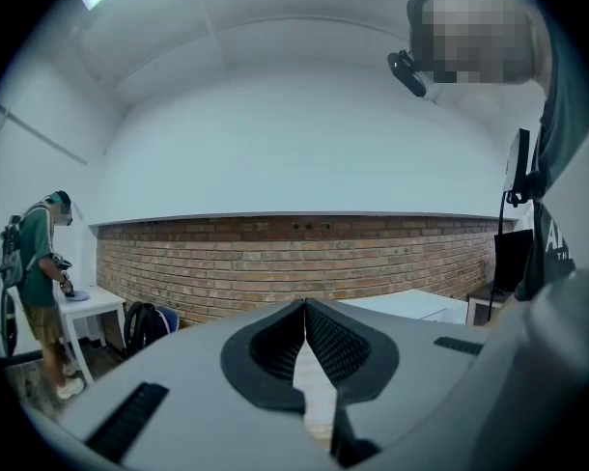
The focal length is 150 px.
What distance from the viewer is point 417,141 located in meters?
0.810

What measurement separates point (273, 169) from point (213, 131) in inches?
22.70

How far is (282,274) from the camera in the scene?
830 mm

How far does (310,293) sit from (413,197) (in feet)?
2.904

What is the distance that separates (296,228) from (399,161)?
82.9 cm

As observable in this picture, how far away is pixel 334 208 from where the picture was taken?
0.741 meters

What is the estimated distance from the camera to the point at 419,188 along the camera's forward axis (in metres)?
0.756

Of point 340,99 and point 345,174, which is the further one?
point 340,99

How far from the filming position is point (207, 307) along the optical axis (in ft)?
2.642

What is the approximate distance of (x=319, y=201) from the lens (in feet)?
2.447

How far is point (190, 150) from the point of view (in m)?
0.803

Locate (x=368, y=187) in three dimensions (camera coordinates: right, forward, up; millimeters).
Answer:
(424, 755, 275)

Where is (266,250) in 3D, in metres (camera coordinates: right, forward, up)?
(-0.169, 0.853, -0.089)

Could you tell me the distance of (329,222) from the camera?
2.852 ft

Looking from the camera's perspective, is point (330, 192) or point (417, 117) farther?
point (417, 117)

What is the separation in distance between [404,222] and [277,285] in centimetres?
93.7

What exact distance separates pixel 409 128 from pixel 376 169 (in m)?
0.650

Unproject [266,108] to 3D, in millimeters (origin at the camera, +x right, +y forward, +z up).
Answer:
(-215, 841, 916)

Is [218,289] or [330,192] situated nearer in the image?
[330,192]

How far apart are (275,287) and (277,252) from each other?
203mm

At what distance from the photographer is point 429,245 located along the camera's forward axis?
83.2 cm
